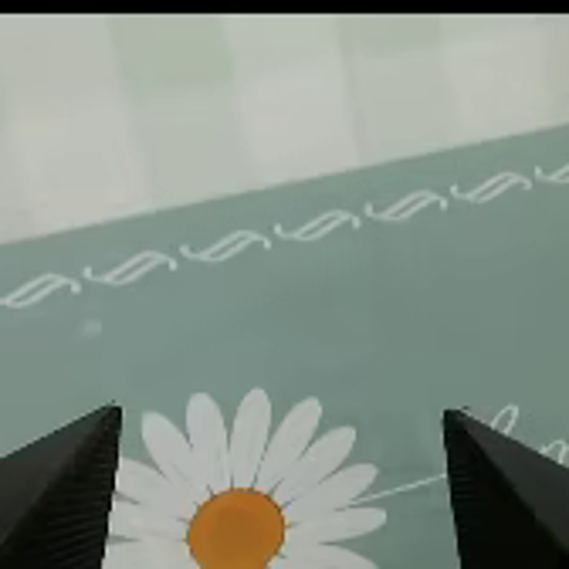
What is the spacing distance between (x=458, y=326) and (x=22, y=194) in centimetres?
16.9

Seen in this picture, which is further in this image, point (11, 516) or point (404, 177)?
point (404, 177)

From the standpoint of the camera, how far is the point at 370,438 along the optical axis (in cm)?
31.6

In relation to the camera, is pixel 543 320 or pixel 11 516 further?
pixel 543 320

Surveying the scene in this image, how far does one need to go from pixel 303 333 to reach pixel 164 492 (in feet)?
0.258

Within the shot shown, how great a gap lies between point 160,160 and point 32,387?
91 mm

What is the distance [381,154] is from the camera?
30.1cm

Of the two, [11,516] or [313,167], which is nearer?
[11,516]

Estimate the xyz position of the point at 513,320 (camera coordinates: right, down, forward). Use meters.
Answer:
(0.091, 0.014, 0.322)

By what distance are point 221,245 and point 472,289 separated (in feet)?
0.327

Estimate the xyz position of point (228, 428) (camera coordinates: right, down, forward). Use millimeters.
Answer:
(-21, 54, 303)

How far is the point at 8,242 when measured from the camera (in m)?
0.277

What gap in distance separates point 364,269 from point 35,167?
122mm

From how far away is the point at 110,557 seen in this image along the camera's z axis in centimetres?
29.9

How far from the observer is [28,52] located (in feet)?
0.887

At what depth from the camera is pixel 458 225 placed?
1.022 ft

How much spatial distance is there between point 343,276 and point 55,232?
0.342 ft

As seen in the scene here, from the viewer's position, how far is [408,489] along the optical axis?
323 mm

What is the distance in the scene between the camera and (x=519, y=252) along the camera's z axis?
31.9cm

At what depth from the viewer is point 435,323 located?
31.5 centimetres

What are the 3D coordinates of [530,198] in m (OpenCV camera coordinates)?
(0.095, -0.034, 0.316)
